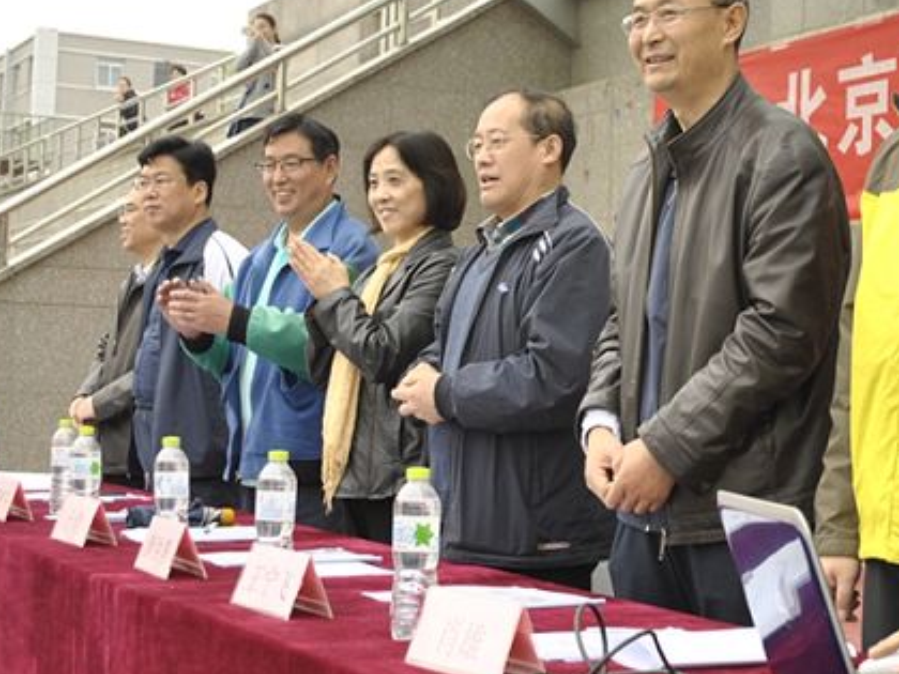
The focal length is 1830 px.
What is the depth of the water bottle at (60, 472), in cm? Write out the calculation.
Edges: (67, 417), (50, 515)
Physical size ≈ 23.0 cm
Size in the image = √((67 - 50)² + (515 - 417)²) = 99 px
Distance = focal length × physical size / size in the image = 1830 × 23.0 / 99 = 425.2 cm
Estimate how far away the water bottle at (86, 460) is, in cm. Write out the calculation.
Edges: (89, 424), (80, 496)
Physical size ≈ 15.4 cm
Size in the image = √((89 - 80)² + (496 - 424)²) = 73 px
Distance = focal length × physical size / size in the image = 1830 × 15.4 / 73 = 386.1 cm
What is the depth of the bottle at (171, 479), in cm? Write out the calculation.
Edges: (169, 435), (172, 519)
Physical size ≈ 14.7 cm
Size in the image = √((172 - 169)² + (519 - 435)²) = 84 px
Distance = focal length × physical size / size in the image = 1830 × 14.7 / 84 = 320.2 cm
